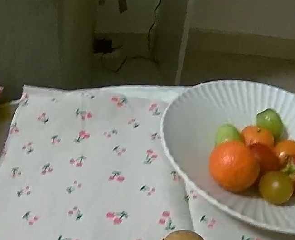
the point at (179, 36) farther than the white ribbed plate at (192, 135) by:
60 cm.
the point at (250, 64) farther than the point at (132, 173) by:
100 cm.
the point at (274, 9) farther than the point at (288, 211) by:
103 cm.
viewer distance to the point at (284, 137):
35 cm.
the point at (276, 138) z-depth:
33 cm.
